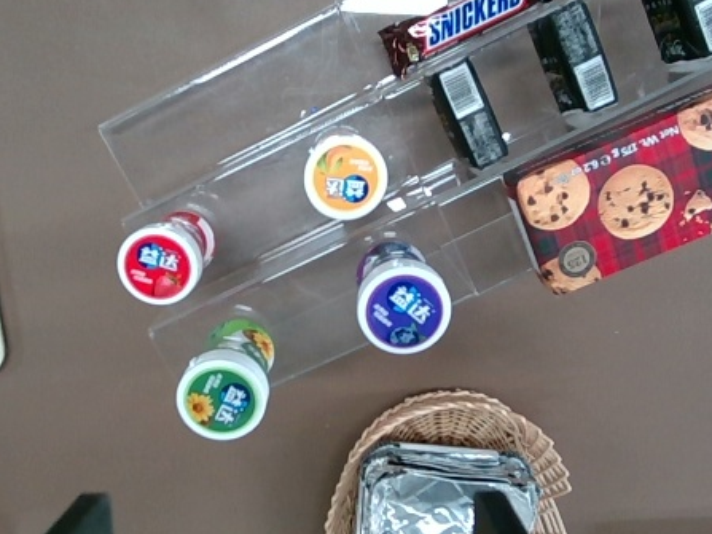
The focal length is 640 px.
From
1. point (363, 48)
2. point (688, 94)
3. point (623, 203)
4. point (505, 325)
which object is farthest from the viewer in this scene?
point (505, 325)

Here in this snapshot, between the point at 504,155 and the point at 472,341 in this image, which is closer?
the point at 504,155

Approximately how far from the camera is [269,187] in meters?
0.566

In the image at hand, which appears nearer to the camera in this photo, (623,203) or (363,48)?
(623,203)

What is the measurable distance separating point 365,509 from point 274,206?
282 millimetres

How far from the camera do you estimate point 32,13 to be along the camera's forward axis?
532 mm

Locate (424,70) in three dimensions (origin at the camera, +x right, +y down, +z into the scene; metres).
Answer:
(0.048, -0.138, 0.451)

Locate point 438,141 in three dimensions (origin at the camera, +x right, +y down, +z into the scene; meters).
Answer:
(0.073, -0.112, 0.566)

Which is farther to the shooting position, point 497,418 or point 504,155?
point 497,418

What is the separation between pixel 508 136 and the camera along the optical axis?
1.838 ft

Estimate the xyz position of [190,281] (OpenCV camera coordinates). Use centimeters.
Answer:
(-10.7, 0.9, 40.7)

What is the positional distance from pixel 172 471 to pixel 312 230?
0.285 meters

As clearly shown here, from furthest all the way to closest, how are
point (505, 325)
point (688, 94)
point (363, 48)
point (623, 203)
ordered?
point (505, 325)
point (363, 48)
point (688, 94)
point (623, 203)

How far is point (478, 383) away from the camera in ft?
2.032

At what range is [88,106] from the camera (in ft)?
1.797

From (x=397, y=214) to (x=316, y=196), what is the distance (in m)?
0.144

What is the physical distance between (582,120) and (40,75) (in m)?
0.444

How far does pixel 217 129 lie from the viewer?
55.0 cm

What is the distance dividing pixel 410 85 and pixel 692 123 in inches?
7.24

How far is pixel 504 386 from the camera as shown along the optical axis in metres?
0.620

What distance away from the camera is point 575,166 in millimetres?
415

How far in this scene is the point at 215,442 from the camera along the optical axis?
61.8 cm

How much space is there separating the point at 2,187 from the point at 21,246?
5.5cm
